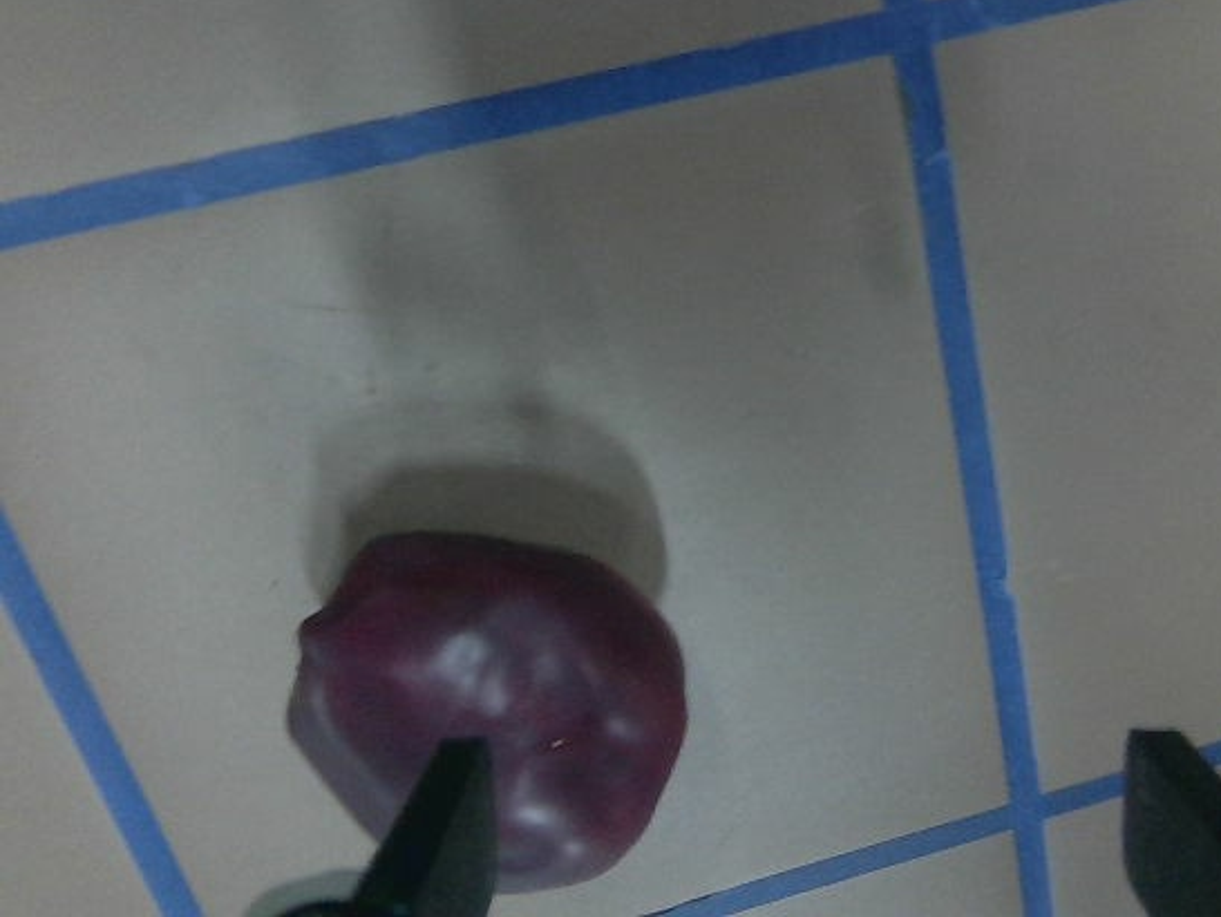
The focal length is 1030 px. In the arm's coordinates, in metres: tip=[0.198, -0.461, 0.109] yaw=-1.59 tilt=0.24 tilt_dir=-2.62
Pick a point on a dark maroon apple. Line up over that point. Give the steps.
Dark maroon apple: at (450, 636)
Going straight down, the gripper lands at: (715, 477)
Offset right in the picture ≈ -0.063 m
Offset up in the picture ≈ -0.017 m
Picture right, in the arm's axes = (cos(yaw), sin(yaw)) = (cos(-1.59), sin(-1.59)) = (-0.019, -1.000)
Picture up, in the arm's axes = (-sin(yaw), cos(yaw)) = (1.000, -0.019)
Move = offset right × picture right + offset up × picture up = -0.063 × (-0.019, -1.000) + (-0.017) × (1.000, -0.019) = (-0.016, 0.063) m
New position = tip + move = (0.198, -0.461) + (-0.016, 0.063) = (0.182, -0.398) m
Length of the move = √((-0.016)² + 0.063²) = 0.065 m
Lined up to begin with (within 0.02 m)? 0.065 ≥ 0.02, so no
